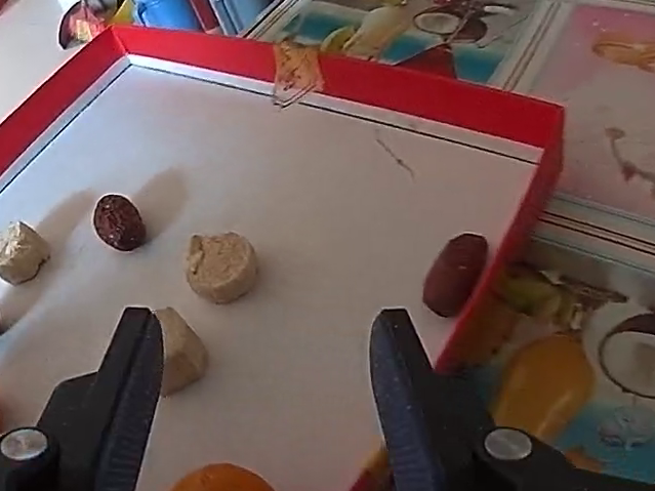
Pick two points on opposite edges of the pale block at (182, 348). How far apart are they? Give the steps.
Real size ≈ 2.3 cm
Endpoints: (179, 314), (187, 387)
Size in pixels = √((187 − 179)² + (387 − 314)²) = 73 px
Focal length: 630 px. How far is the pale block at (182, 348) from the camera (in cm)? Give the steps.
Distance from the camera = focal length × real size / size in pixels = 630 × 2.3 / 73 = 19.8 cm
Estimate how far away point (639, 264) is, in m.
0.177
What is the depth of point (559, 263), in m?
0.190
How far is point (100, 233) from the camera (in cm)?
24.3
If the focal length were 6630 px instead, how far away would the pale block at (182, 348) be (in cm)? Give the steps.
Distance from the camera = focal length × real size / size in pixels = 6630 × 2.3 / 73 = 208.9 cm
